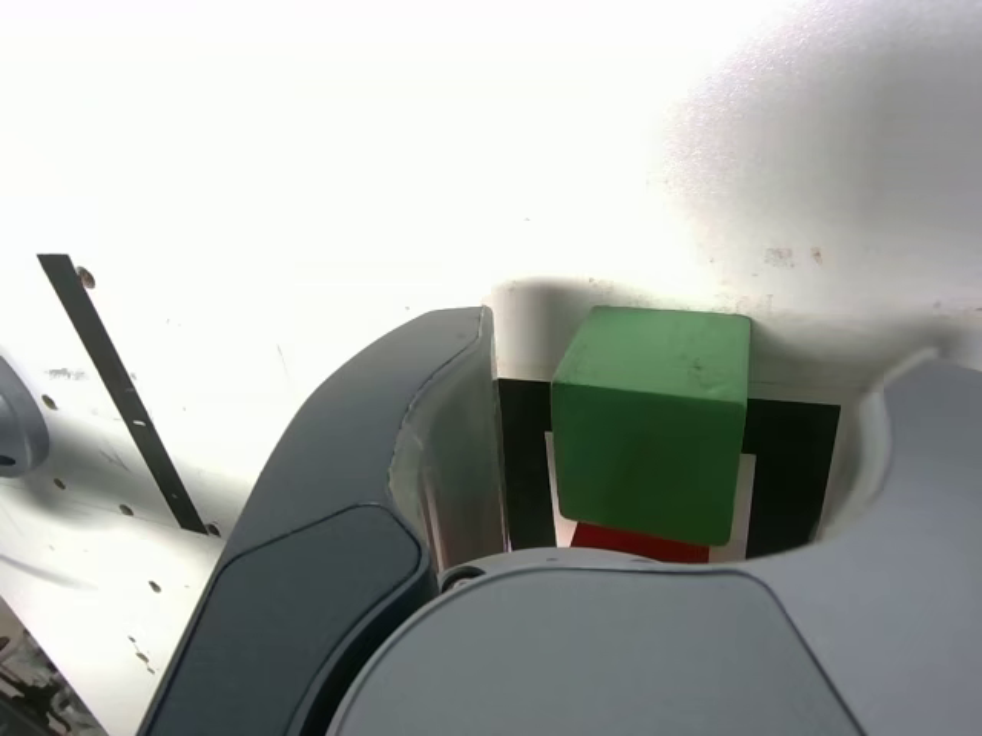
- required jaw opening for the green cube: 39 millimetres
- lens-to-black strip near column 56, row 264 distance: 239 millimetres
- the black strip near column 56, row 264 to the green cube near column 649, row 384 dist: 241 millimetres
